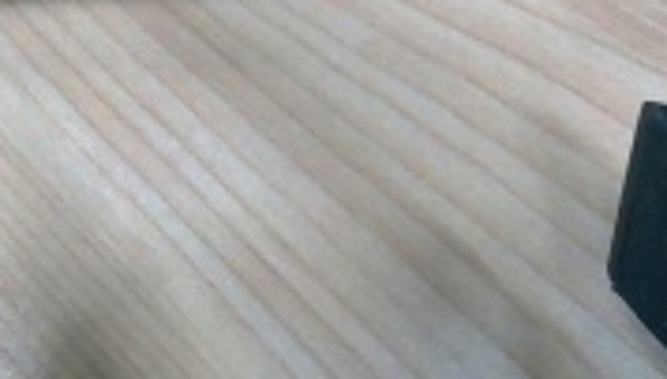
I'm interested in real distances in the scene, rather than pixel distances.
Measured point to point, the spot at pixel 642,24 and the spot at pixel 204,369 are 3.7 inches apart.
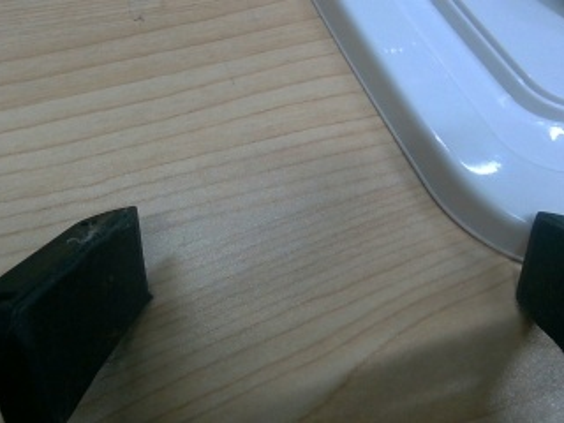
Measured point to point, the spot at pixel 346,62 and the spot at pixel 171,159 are 2.6 inches apart.
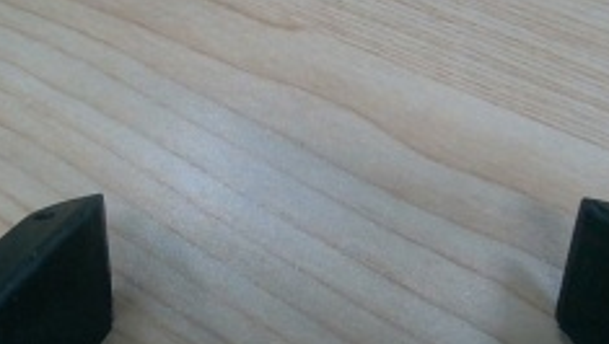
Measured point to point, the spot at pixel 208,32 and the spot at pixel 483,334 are 3.5 inches apart.
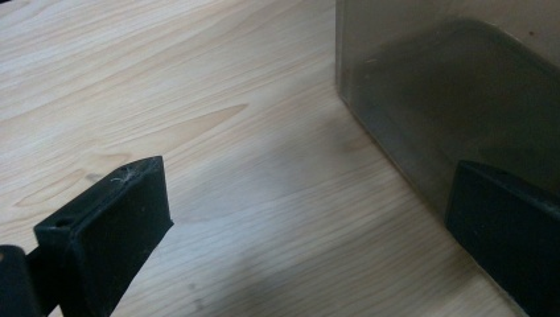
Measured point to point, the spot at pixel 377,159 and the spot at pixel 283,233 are 2.5 inches apart.
